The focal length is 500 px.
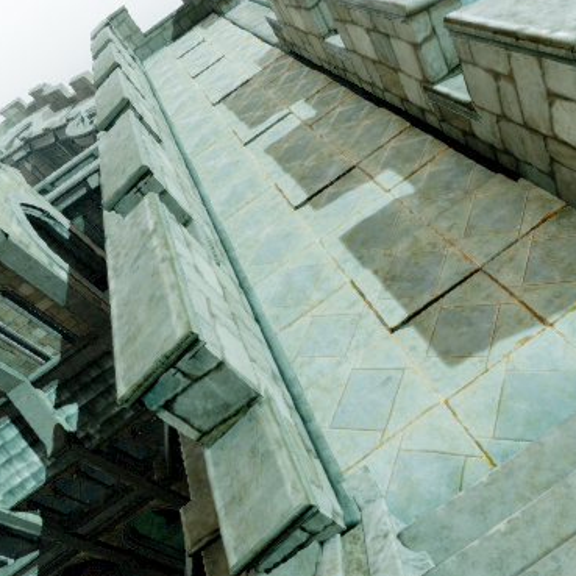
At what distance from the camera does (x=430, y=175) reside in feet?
17.1

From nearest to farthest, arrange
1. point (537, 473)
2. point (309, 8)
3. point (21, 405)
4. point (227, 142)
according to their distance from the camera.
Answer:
point (537, 473) → point (309, 8) → point (227, 142) → point (21, 405)

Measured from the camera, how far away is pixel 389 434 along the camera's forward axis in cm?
340

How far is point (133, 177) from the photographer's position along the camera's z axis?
218 inches

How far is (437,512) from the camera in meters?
2.68

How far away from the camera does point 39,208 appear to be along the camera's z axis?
1657cm

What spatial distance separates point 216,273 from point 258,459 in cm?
214

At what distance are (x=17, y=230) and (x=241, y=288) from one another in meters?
11.1

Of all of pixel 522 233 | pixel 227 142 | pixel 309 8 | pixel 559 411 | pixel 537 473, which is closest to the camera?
pixel 537 473

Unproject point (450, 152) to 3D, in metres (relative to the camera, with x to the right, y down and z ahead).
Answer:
(1.77, -1.46, 5.29)

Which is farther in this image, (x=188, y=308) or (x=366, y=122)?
(x=366, y=122)

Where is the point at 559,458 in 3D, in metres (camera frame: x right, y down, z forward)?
(1.50, 0.94, 2.50)

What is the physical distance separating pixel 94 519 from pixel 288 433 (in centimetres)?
1779

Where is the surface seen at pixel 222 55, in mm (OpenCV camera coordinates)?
(-1407, -5407, 12530)

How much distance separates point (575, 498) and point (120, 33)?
57.2 feet

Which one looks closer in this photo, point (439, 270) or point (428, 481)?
point (428, 481)

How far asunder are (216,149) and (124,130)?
7.31 feet

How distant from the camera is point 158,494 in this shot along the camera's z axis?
1819cm

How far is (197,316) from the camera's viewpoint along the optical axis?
10.9 ft

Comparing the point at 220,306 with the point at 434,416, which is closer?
the point at 434,416

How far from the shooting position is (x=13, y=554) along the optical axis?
18.4 m

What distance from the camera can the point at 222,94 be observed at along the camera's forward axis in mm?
10534

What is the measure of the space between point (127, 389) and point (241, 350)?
86 cm
